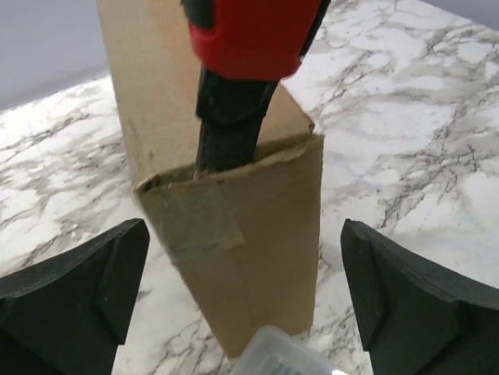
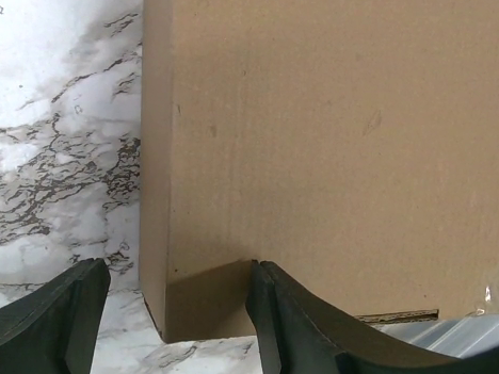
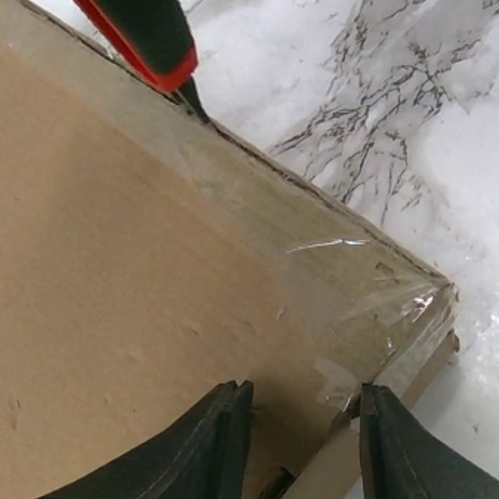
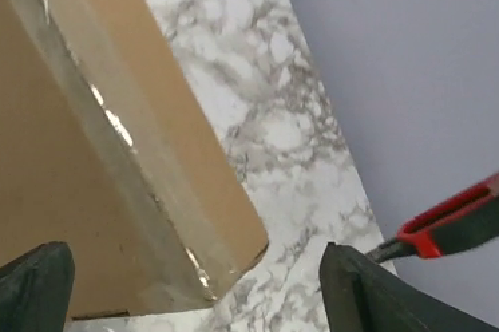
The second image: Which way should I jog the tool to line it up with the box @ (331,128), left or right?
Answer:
right
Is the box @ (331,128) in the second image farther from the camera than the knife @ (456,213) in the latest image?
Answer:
nope
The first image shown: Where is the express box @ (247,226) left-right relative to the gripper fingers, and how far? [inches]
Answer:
right: 0.1 in
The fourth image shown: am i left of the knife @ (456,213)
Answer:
yep
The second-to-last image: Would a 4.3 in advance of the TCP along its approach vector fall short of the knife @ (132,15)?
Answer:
nope
